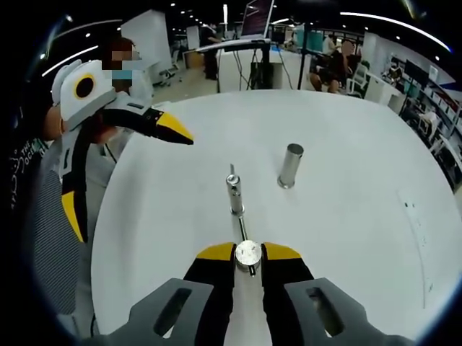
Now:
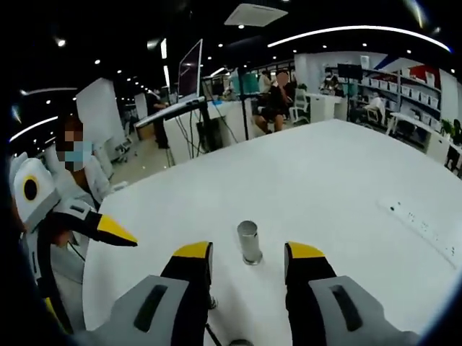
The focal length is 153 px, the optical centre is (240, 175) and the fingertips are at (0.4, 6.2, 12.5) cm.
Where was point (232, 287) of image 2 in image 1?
[261, 202]
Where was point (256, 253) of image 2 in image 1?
[291, 178]
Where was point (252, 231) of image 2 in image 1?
[299, 152]
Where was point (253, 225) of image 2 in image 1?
[300, 148]
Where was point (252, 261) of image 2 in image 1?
[284, 184]
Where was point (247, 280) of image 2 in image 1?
[275, 200]
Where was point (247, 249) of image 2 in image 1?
[287, 170]
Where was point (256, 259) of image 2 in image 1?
[288, 184]
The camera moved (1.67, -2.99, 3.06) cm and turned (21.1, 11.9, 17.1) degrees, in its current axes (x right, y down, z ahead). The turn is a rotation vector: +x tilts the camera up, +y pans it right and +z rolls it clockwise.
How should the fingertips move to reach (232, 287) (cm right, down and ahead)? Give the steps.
In image 1: (261, 202)
Lens distortion: too large to triangulate
Depth ~ 14.1 cm
Right of the camera ~ -0.9 cm
Down from the camera ~ 12.8 cm
Offset = (right, down, depth) - fingertips = (-0.9, 12.8, 14.1) - (0.4, 6.2, 12.5) = (-1.3, 6.6, 1.6) cm
If I closed now, would that point be between the fingertips? no
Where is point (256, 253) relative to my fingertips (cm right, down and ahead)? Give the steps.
In image 1: (291, 178)
Lens distortion: too large to triangulate
Depth ~ 15.4 cm
Right of the camera ~ 1.8 cm
Down from the camera ~ 8.6 cm
Offset = (right, down, depth) - fingertips = (1.8, 8.6, 15.4) - (0.4, 6.2, 12.5) = (1.4, 2.4, 2.9) cm
If I closed now, would that point be between the fingertips? no
